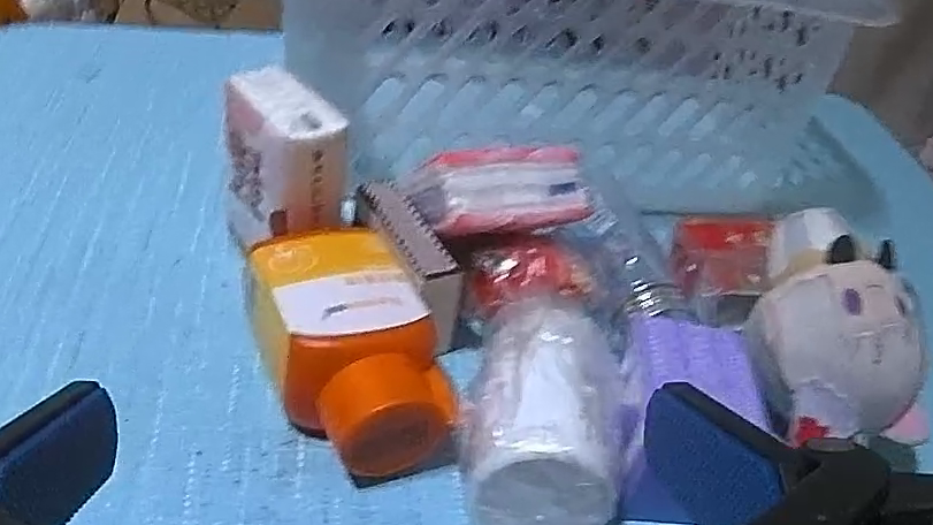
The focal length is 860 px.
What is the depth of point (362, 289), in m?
0.27
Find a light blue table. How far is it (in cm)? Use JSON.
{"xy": [32, 255], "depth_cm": 32.1}
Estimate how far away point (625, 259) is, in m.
0.31
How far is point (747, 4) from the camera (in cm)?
31.1
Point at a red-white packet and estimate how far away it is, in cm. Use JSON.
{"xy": [505, 185], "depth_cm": 29.1}
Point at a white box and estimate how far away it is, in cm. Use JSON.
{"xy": [285, 143], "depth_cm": 27.8}
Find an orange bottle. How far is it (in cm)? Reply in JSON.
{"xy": [350, 333], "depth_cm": 24.8}
